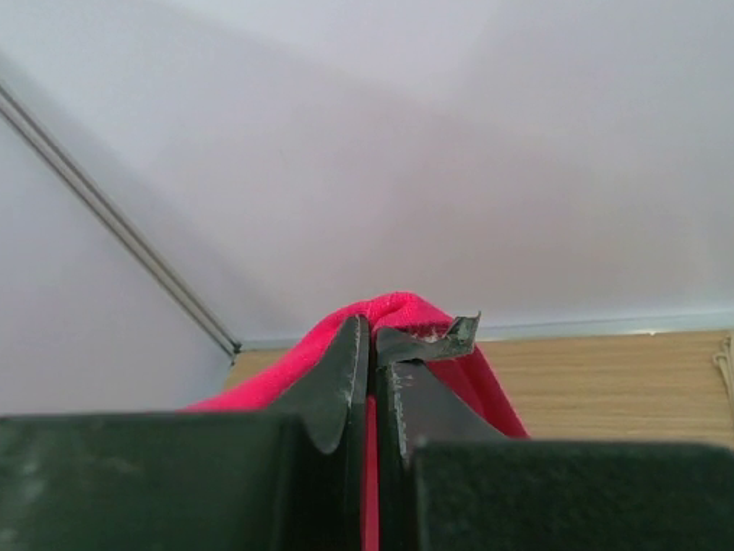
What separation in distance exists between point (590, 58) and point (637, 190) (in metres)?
0.179

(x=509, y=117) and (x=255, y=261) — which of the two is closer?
(x=509, y=117)

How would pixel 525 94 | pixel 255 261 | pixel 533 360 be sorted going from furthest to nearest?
pixel 255 261 → pixel 533 360 → pixel 525 94

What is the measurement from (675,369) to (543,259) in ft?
0.717

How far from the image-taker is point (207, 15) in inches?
25.91

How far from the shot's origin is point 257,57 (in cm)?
68.0

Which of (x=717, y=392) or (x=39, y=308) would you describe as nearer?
(x=717, y=392)

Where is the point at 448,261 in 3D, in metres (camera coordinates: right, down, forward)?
(0.122, -0.022, 0.839)

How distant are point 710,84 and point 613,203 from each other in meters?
0.175

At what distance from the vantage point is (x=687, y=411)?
67.4cm

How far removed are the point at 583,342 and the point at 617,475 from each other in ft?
2.749

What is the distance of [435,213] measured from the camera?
2.552 feet

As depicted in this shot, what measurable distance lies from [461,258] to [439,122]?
0.752 feet

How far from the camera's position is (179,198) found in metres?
0.923

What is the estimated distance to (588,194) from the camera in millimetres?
679

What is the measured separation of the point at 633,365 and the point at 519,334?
18.0cm

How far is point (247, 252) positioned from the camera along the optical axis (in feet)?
3.189

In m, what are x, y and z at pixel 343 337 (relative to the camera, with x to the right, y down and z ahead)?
(-0.005, 0.014, 0.127)

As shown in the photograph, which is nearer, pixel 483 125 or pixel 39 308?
pixel 483 125

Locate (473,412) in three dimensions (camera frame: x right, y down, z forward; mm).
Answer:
(16, 21, 86)

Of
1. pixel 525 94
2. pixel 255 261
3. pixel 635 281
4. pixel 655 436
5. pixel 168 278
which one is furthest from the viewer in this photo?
pixel 168 278

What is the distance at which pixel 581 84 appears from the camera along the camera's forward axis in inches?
22.89

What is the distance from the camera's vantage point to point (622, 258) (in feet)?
2.415
